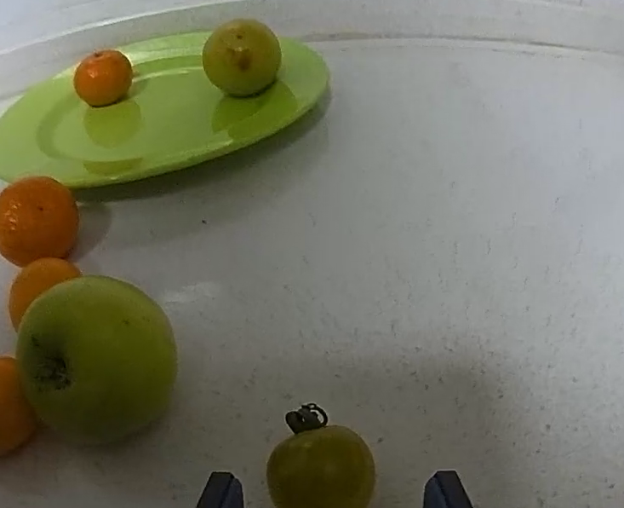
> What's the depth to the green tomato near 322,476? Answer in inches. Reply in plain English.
4.7 in or so.
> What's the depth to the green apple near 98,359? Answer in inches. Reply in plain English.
5.1 in or so.
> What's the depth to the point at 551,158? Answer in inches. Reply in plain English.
11.0 in or so.
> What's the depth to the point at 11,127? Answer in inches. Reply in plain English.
11.9 in or so.
